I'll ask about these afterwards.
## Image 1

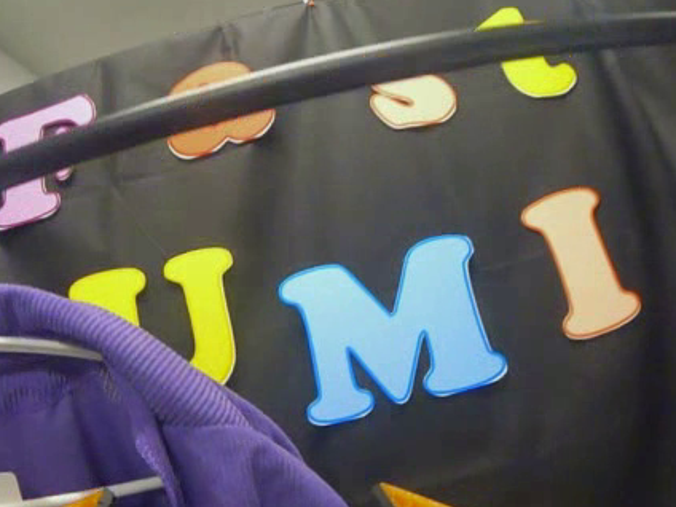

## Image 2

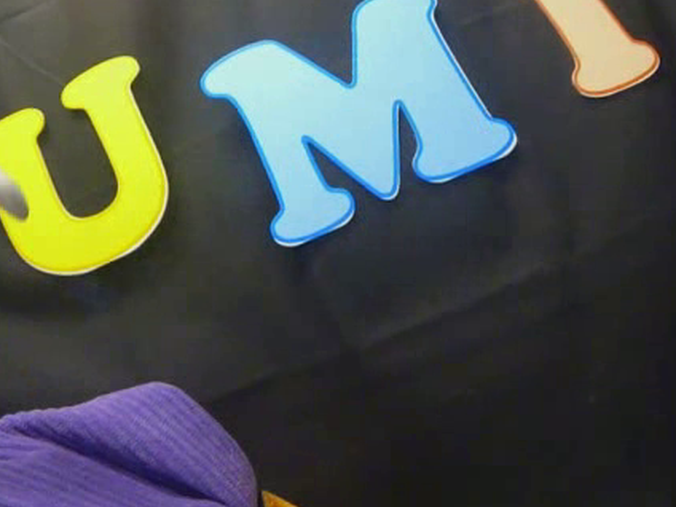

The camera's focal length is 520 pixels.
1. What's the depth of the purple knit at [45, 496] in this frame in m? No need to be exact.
0.10 m
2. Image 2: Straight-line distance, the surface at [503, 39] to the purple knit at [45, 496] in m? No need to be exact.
0.72 m
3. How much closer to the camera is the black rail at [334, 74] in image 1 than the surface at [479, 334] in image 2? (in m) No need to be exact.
0.47 m
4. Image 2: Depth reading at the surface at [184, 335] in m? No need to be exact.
0.66 m
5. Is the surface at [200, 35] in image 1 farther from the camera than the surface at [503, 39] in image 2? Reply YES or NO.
YES
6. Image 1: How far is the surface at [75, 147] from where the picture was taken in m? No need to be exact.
0.19 m
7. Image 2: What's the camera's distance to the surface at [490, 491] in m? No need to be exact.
0.70 m
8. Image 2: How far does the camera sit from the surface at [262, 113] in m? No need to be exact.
0.65 m
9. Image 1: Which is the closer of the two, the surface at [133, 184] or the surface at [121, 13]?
The surface at [133, 184]
